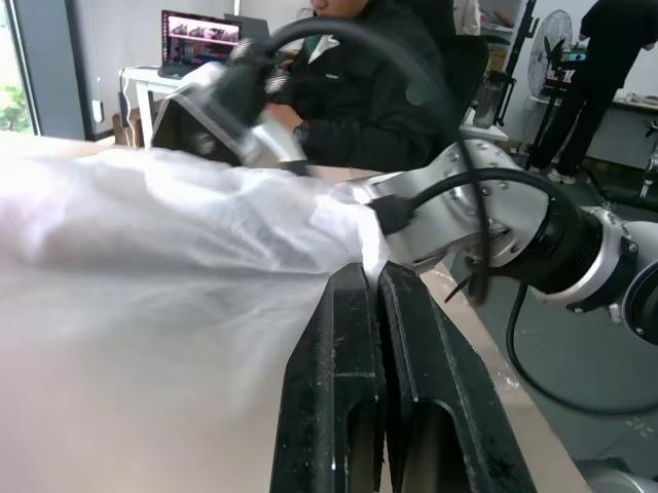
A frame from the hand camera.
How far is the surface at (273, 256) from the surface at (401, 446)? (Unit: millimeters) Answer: 64
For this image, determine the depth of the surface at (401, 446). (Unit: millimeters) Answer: 61
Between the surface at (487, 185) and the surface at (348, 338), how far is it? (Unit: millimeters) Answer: 169
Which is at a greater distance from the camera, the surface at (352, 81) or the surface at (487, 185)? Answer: surface at (352, 81)
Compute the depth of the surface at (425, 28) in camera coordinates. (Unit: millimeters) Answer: 872
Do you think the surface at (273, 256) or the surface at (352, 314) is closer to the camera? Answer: surface at (352, 314)
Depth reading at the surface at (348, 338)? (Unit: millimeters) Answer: 66
